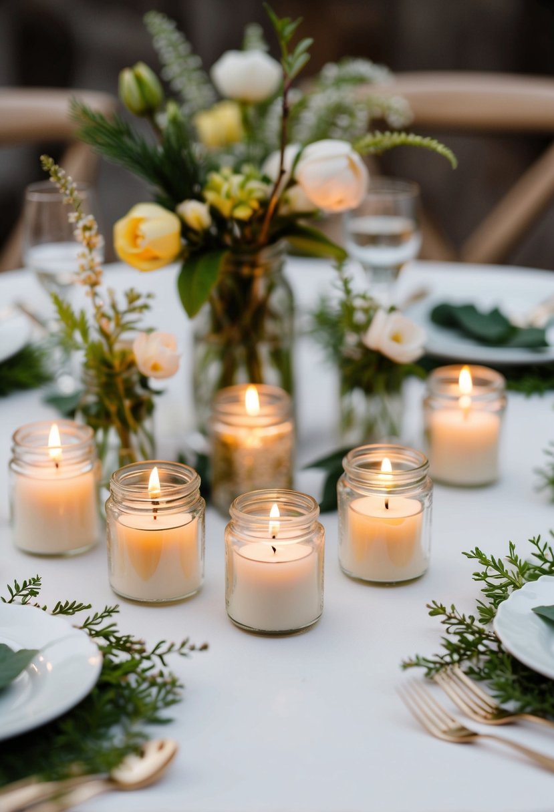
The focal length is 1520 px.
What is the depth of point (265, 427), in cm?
117.4
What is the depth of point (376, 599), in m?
1.06
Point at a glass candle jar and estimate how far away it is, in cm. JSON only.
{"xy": [274, 562], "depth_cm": 100.2}
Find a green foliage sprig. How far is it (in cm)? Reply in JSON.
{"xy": [104, 340], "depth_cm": 117.1}
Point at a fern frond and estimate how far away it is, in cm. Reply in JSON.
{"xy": [180, 63], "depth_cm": 148.5}
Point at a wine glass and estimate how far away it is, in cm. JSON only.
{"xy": [384, 232], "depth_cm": 146.0}
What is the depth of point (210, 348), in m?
1.27
